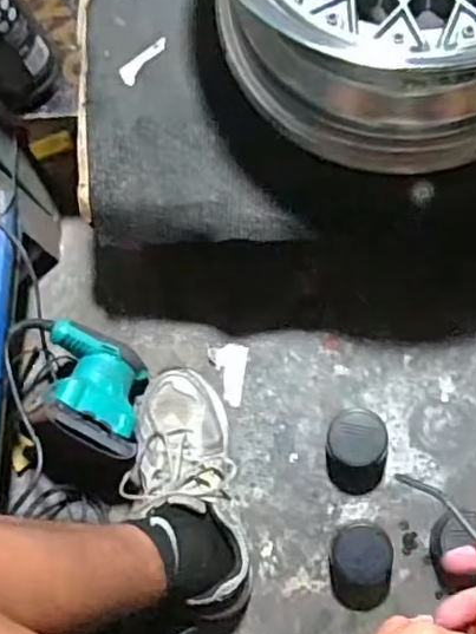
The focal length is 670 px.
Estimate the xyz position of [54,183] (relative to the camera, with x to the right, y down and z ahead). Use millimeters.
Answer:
(-240, -169, 933)

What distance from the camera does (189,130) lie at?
0.716 m

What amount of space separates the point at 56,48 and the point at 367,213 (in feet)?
1.247

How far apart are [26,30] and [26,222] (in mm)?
201

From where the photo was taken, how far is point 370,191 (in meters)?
0.768

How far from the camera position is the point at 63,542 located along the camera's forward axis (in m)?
0.509

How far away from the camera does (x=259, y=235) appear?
69.1 cm

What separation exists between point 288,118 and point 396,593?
0.532m

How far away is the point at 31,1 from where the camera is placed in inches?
31.59

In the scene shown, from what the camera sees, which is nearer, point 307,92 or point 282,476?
point 307,92

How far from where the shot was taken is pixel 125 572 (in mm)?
548

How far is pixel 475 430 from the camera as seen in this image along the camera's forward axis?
76.9 cm

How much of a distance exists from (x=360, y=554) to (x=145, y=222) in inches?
16.71

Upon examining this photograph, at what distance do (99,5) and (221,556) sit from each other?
1.926 feet

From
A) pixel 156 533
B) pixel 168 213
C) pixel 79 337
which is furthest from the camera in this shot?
pixel 79 337

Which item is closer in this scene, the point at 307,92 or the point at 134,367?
the point at 307,92

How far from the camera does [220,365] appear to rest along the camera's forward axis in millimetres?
829

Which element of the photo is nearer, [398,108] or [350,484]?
[398,108]

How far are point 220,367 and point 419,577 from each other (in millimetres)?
345

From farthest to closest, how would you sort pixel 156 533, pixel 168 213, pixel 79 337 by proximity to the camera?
pixel 79 337 > pixel 168 213 > pixel 156 533

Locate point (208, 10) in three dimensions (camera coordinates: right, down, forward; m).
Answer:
(-0.028, -0.309, 0.745)

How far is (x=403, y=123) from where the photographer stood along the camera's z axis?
700 mm

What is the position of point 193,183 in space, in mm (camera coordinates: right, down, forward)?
(-44, -130, 709)
